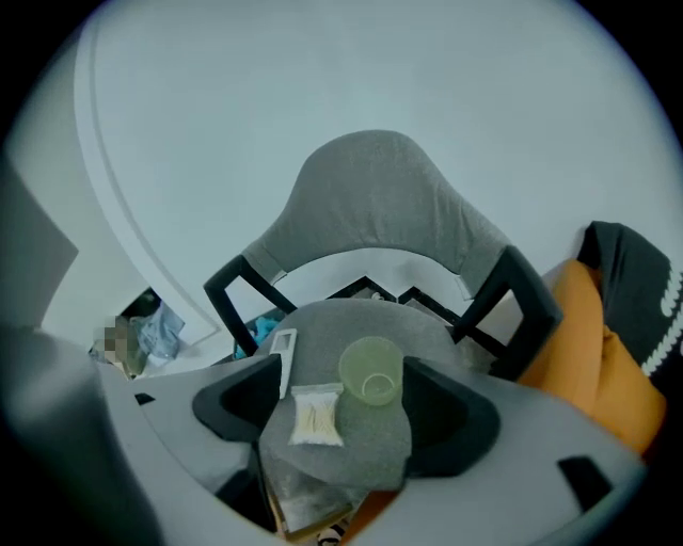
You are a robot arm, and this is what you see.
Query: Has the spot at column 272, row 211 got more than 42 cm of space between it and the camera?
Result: Yes
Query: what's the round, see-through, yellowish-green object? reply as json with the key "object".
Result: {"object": "cup"}
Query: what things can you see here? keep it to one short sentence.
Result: there's a grey chair with a greenish cup, a small clear packet and a white strip-like item on its seat, plus some orange and black fabric off to the right.
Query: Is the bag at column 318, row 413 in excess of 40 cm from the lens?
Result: No
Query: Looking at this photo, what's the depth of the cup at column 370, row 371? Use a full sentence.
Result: The distance from the camera to the cup at column 370, row 371 is 25.3 cm.
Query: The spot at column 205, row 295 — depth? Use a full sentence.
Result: The distance from the camera to the spot at column 205, row 295 is 59.3 cm.
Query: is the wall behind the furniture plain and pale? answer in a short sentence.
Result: yes, the wall is plain and pale.
